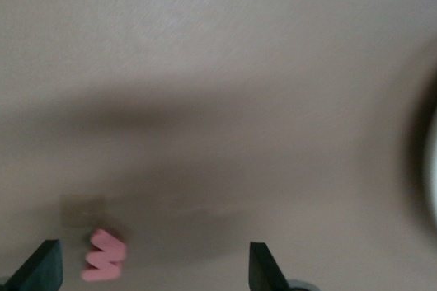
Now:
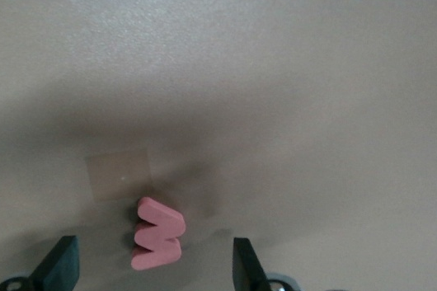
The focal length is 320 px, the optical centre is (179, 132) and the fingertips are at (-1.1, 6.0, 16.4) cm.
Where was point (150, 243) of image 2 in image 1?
[97, 263]
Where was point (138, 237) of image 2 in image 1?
[89, 257]
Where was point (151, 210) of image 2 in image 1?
[101, 240]
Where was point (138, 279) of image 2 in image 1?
[87, 288]
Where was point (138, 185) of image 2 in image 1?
[95, 219]
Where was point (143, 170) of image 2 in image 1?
[100, 209]
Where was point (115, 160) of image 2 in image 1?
[80, 199]
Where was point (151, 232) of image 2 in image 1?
[99, 255]
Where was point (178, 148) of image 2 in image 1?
[127, 197]
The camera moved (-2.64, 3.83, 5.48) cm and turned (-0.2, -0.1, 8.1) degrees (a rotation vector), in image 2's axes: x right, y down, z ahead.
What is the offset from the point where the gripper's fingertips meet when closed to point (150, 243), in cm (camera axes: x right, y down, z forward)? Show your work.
In image 1: (97, 263)
Lens distortion: small
With the camera's turn undone = (97, 263) rotated by (0.2, 0.1, -8.1) degrees = (117, 272)
Parallax in x = 117 − 150 = -33 px
Pixels from centre = 117 − 179 = -62 px
Depth = (focal length × move right − pixels from centre × move ahead) / parallax = (320 × (-2.64) − (-62) × 5.48) / (-33) = (-844.8 − (-339.76)) / (-33) = -505.04 / (-33) = 15.3 cm
Right of the camera = (x − centre x) × depth / focal length = (150 − 179) × 15.3 / 320 = -1.4 cm
Down from the camera = (y − centre y) × depth / focal length = (243 − 132) × 15.3 / 320 = 5.3 cm
From the fingertips = (right, down, depth) − fingertips = (-1.4, 5.3, 15.3) − (-1.1, 6.0, 16.4) = (-0.3, -0.7, -1.1) cm
Would closing now pinch that exact spot? yes
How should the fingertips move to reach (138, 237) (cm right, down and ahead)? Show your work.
In image 1: (89, 257)
Lens distortion: small
With the camera's turn undone = (89, 257) rotated by (0.2, 0.1, -8.1) degrees = (108, 267)
Parallax in x = 108 − 138 = -30 px
Pixels from centre = 108 − 179 = -71 px
Depth = (focal length × move right − pixels from centre × move ahead) / parallax = (320 × (-2.64) − (-71) × 5.48) / (-30) = (-844.8 − (-389.08)) / (-30) = -455.72 / (-30) = 15.2 cm
Right of the camera = (x − centre x) × depth / focal length = (138 − 179) × 15.2 / 320 = -1.9 cm
Down from the camera = (y − centre y) × depth / focal length = (237 − 132) × 15.2 / 320 = 5.0 cm
From the fingertips = (right, down, depth) − fingertips = (-1.9, 5.0, 15.2) − (-1.1, 6.0, 16.4) = (-0.8, -1.0, -1.2) cm
Would closing now pinch that exact spot? maybe
